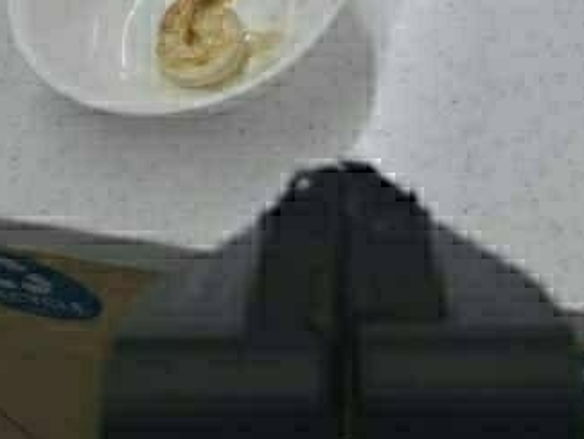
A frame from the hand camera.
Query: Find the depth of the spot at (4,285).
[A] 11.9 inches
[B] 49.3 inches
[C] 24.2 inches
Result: [C] 24.2 inches
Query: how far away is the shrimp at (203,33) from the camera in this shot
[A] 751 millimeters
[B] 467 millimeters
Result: [B] 467 millimeters
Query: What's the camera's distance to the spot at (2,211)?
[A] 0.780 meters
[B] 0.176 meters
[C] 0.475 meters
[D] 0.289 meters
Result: [C] 0.475 meters
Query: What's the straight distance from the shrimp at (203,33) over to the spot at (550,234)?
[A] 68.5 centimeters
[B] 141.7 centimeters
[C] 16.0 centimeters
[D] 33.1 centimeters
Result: [C] 16.0 centimeters
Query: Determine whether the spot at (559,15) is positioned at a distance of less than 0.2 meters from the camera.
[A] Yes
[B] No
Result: [B] No
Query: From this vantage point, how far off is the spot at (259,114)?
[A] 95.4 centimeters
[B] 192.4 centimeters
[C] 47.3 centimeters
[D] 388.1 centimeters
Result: [C] 47.3 centimeters
